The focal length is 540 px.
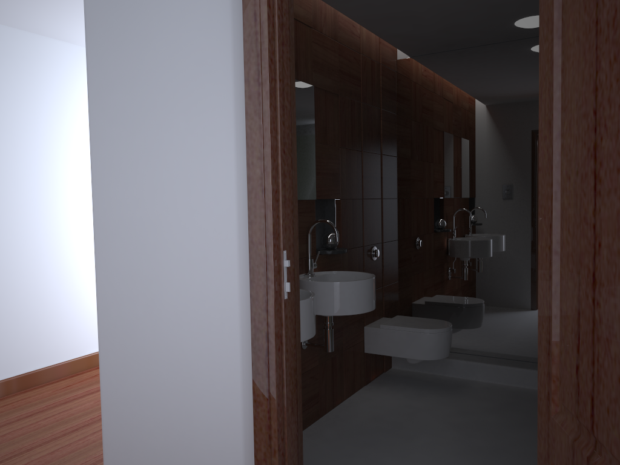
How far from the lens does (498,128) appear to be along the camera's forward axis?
3703 mm

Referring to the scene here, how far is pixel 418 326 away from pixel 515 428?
84 centimetres

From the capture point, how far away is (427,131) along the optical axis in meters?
3.96

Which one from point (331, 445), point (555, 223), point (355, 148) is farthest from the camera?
point (355, 148)

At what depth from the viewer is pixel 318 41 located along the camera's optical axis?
3.05m

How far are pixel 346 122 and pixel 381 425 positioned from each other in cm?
182

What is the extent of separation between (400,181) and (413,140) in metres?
0.32

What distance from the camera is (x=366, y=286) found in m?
2.67

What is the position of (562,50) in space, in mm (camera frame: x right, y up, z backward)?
(468, 338, -997)

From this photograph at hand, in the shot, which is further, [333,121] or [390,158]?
[390,158]

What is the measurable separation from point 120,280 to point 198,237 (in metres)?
0.40

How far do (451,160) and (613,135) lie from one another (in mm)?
3165

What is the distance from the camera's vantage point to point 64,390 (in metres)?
3.68

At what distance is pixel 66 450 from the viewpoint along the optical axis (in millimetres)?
2773

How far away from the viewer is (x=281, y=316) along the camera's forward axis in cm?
151

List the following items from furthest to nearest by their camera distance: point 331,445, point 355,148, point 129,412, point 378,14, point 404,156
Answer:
point 404,156
point 355,148
point 378,14
point 331,445
point 129,412

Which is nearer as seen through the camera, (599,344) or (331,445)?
(599,344)

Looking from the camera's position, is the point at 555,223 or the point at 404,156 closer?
the point at 555,223

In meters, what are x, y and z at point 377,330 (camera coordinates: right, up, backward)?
(0.45, -0.65, -3.57)

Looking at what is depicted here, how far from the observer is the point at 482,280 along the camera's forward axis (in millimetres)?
3820

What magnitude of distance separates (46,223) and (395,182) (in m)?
2.56

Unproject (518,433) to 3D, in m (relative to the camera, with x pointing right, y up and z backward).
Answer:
(1.12, -1.08, -2.87)

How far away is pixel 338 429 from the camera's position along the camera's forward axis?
2.97m
